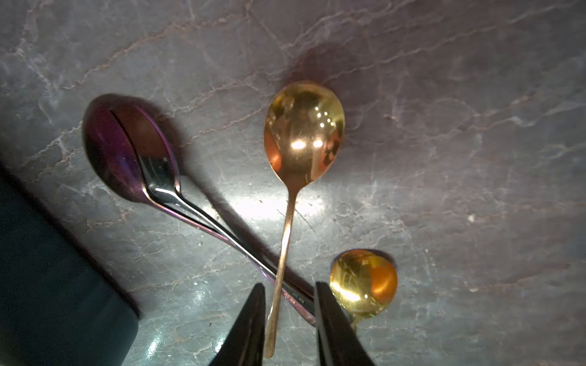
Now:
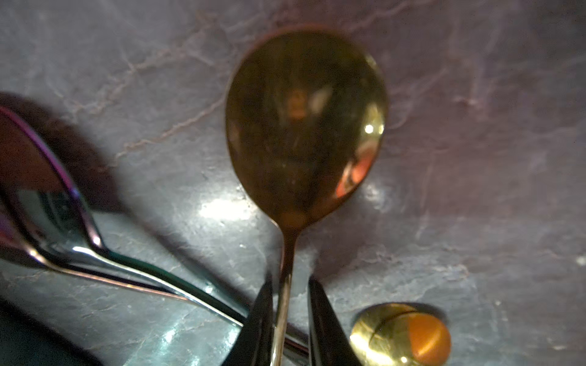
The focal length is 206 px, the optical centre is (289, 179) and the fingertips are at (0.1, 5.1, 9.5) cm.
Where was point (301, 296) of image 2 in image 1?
[297, 242]
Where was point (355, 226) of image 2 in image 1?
[333, 190]
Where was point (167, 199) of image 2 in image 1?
[218, 166]
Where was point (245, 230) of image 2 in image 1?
[264, 190]
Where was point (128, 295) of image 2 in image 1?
[174, 240]
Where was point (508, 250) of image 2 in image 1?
[426, 210]
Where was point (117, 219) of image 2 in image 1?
[183, 179]
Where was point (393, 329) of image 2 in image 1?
[359, 267]
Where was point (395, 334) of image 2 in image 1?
[359, 268]
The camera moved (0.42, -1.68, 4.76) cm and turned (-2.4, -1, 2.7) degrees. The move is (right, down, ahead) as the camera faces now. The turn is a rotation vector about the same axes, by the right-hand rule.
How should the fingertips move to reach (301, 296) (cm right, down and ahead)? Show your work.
In image 1: (297, 242)
Lens distortion: small
Without the rotation = (297, 242) rotated by (2.4, 1, -2.7) degrees = (303, 232)
Disparity in y = 232 - 296 = -64 px
Pixels from centre = 232 - 179 = 53 px
Depth = (focal length * move down - pixels from centre * move ahead) / disparity = (206 * (-1.68) - 53 * 4.76) / (-64) = (-346.08 - 252.28) / (-64) = -598.36 / (-64) = 9.3 cm
Right of the camera ≈ 0.5 cm
Down from the camera ≈ 5.0 cm
Offset = (right, down, depth) - fingertips = (0.5, 5.0, 9.3) - (0.1, 5.1, 9.5) = (0.4, -0.1, -0.2) cm
Is that point where the fingertips would close? yes
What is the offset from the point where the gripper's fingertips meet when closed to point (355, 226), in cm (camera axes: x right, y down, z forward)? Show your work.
In image 1: (333, 190)
Lens distortion: small
Without the rotation = (333, 190) rotated by (2.4, 1, -2.7) degrees = (337, 179)
Disparity in y = 179 - 226 = -47 px
Pixels from centre = 179 - 179 = 0 px
Depth = (focal length * move down - pixels from centre * move ahead) / disparity = (206 * (-1.68) - 0 * 4.76) / (-47) = (-346.08 - 0) / (-47) = -346.08 / (-47) = 7.4 cm
Right of the camera = (x - centre x) * depth / focal length = (355 - 289) * 7.4 / 206 = 2.4 cm
Down from the camera = (y - centre y) * depth / focal length = (226 - 179) * 7.4 / 206 = 1.7 cm
Offset = (right, down, depth) - fingertips = (2.4, 1.7, 7.4) - (0.1, 5.1, 9.5) = (2.3, -3.4, -2.1) cm
Is that point where the fingertips would close? no
